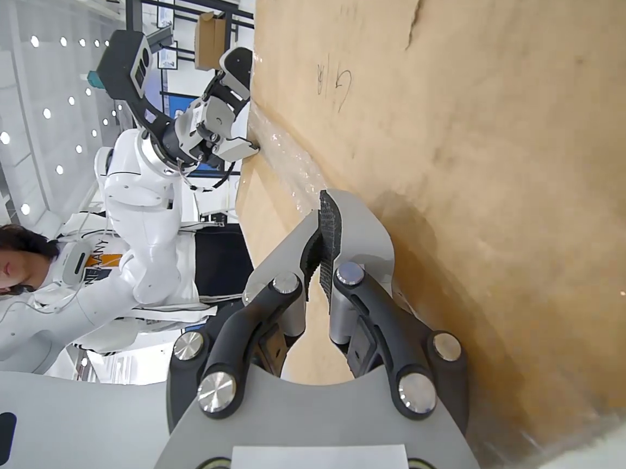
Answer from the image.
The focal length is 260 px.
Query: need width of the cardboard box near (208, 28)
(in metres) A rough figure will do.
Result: Probably around 0.13 m.
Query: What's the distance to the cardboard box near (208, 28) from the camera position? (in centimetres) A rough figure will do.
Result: About 108 cm from the camera.
